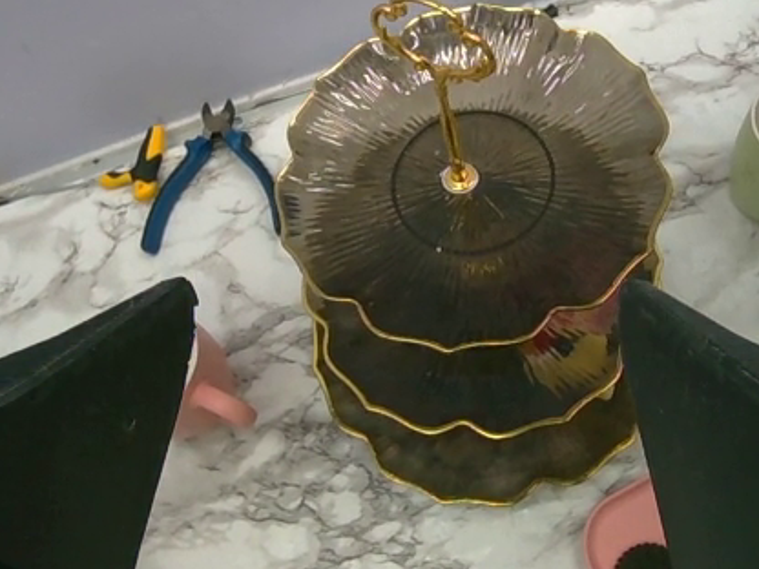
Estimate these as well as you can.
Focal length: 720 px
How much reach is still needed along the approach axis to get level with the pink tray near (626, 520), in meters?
0.059 m forward.
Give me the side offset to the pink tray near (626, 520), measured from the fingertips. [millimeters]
131 mm right, more or less.
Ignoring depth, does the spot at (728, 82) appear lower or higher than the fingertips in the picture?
In the picture, the spot at (728, 82) appears higher than the fingertips.
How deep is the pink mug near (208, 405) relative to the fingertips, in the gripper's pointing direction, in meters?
0.108 m from the fingertips.
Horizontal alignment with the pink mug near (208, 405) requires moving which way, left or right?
left
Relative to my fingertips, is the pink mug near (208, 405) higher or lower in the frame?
The pink mug near (208, 405) is lower in the frame.
